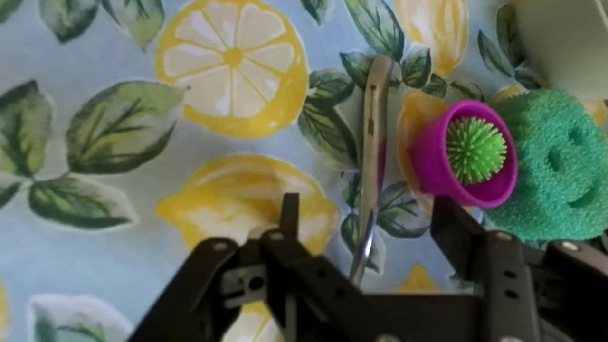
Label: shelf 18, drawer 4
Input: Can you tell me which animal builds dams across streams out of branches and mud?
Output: Beavers build dams out of branches and mud.
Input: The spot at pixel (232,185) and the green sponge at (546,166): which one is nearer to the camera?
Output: It looks like the spot at pixel (232,185) is nearer.
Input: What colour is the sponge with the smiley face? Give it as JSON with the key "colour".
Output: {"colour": "green"}
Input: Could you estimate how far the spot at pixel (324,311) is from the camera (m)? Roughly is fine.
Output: Its depth is about 0.08 meters.
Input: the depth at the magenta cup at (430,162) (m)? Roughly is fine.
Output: Roughly 0.19 meters.
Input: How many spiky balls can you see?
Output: There is one spiky ball.
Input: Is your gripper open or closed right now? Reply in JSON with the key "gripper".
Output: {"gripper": "open"}
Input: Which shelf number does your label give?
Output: The label gives shelf 18.
